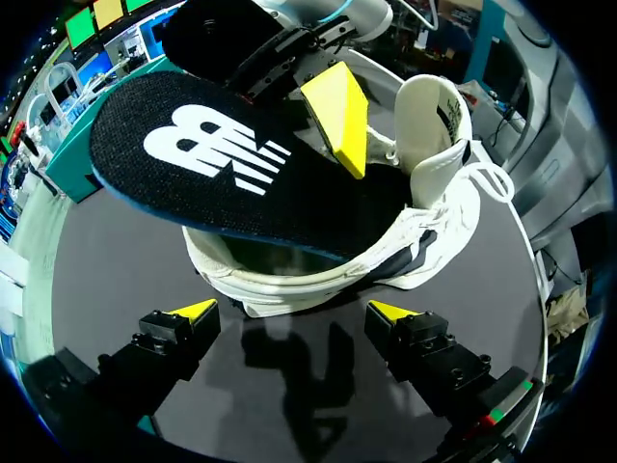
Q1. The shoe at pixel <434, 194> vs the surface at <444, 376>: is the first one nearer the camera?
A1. no

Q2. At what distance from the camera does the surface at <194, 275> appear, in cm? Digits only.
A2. 19

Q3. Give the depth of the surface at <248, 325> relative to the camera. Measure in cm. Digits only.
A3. 17

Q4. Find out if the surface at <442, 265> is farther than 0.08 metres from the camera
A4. yes

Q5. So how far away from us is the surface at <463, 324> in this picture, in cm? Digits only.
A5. 16

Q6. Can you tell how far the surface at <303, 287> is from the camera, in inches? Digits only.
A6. 4

